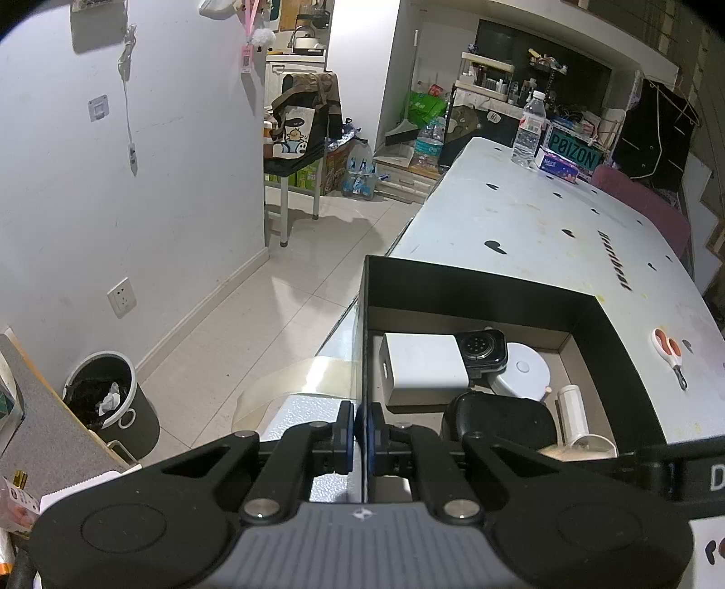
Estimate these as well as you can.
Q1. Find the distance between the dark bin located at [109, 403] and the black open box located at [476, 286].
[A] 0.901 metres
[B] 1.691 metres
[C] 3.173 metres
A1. A

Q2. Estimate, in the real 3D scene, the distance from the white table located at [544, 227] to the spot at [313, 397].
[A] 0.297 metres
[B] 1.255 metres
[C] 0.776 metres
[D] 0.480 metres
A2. D

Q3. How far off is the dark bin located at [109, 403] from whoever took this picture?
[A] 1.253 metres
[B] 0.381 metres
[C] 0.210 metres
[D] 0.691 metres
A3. D

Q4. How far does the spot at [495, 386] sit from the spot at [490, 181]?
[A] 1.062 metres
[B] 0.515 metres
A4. B

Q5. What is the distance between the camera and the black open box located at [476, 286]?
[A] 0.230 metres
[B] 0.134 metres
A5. A

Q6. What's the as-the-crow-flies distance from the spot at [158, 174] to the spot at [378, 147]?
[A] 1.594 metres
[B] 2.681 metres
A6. A

